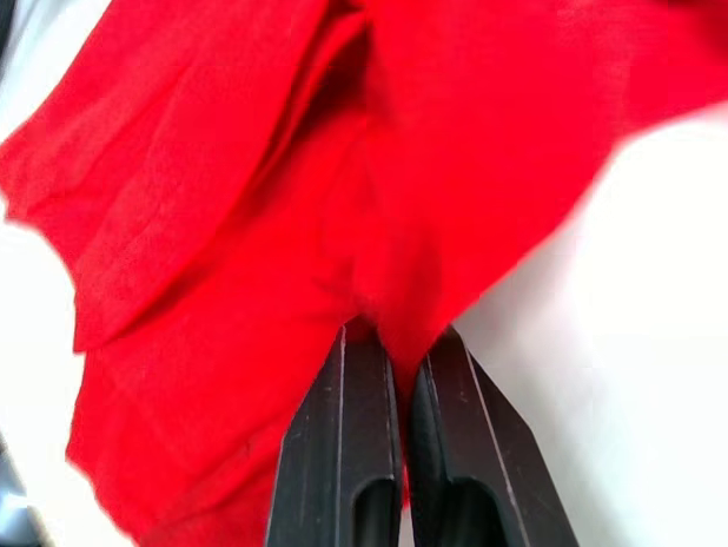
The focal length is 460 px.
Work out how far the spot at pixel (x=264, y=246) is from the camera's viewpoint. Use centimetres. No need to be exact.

12 centimeters

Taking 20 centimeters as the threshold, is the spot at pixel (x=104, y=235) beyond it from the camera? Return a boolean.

False

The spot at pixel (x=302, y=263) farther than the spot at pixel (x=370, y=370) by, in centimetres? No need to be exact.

4 centimeters

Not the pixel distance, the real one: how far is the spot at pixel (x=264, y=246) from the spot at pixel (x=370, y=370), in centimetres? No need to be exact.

6 centimeters

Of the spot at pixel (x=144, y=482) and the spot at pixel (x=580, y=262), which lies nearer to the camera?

The spot at pixel (x=580, y=262)

